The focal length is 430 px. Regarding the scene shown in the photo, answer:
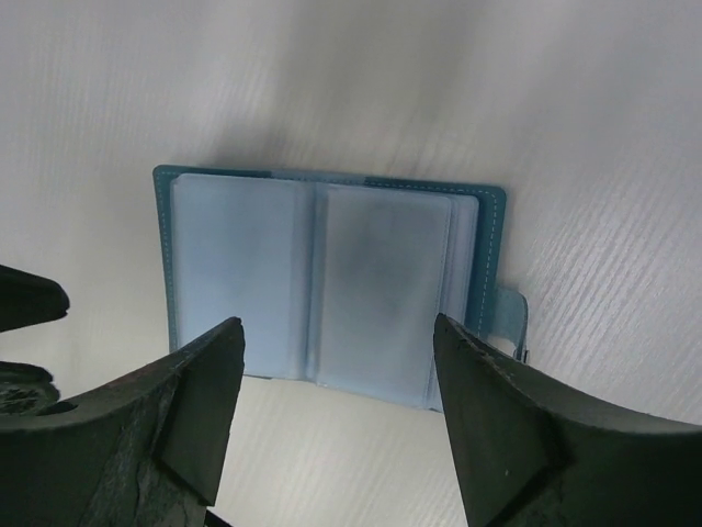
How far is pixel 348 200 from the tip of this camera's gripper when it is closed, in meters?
0.058

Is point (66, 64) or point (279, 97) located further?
point (66, 64)

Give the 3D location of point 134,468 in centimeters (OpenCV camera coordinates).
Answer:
(-3.5, 3.3, 7.0)

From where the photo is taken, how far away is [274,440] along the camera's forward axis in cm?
23.8

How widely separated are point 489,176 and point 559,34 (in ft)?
0.177

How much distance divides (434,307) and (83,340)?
223mm

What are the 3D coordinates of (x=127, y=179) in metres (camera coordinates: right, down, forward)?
(-0.119, -0.047, 0.228)

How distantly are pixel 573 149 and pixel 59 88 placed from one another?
25.4cm

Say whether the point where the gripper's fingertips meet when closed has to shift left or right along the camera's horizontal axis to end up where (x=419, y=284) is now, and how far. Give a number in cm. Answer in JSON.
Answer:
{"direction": "right", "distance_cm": 3.2}

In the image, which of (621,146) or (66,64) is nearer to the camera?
(621,146)

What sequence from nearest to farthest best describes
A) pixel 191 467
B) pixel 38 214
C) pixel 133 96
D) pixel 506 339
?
pixel 191 467 → pixel 506 339 → pixel 133 96 → pixel 38 214

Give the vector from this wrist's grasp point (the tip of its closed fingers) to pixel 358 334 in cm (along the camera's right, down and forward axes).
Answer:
(0.7, 1.0, 4.5)

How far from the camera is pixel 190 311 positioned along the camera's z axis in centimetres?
21.8

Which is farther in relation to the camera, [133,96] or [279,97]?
[133,96]

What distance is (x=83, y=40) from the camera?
216 millimetres

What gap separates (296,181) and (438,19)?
85mm

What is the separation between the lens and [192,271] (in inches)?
8.36

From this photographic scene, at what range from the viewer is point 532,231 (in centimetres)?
16.9

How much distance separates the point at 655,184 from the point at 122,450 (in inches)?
7.03

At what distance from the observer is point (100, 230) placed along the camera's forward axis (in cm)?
24.2

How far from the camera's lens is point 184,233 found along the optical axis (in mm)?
207

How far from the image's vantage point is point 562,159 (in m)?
0.161

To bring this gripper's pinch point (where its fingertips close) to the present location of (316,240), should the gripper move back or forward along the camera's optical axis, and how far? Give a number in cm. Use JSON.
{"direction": "forward", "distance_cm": 4.1}

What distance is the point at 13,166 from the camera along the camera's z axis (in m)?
0.252

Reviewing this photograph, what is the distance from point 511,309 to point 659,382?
0.063m

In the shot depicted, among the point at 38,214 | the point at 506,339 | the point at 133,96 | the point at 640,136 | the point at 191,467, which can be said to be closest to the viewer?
the point at 191,467

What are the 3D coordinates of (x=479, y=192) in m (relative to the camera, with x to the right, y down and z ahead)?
(0.051, -0.030, 0.171)
